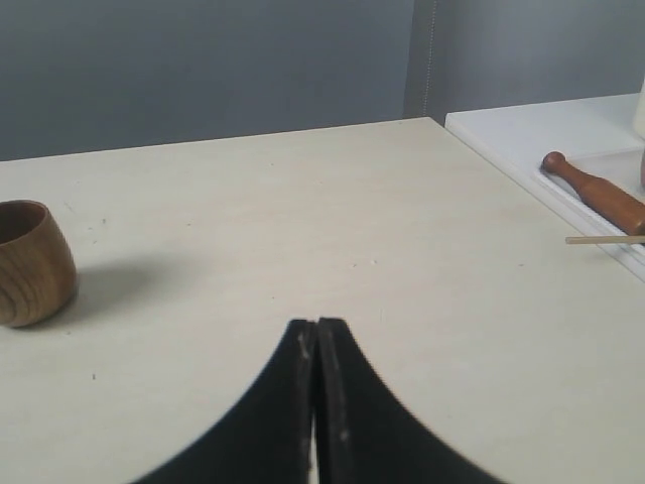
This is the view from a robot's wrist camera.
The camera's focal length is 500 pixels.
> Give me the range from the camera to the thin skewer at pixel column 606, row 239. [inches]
16.7
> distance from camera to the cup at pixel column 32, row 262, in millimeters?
345
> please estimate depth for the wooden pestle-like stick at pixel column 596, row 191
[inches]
18.5
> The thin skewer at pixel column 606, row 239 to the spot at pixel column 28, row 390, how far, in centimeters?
45.2
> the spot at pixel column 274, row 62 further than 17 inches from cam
Yes.
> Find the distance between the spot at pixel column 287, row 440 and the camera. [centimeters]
6.9
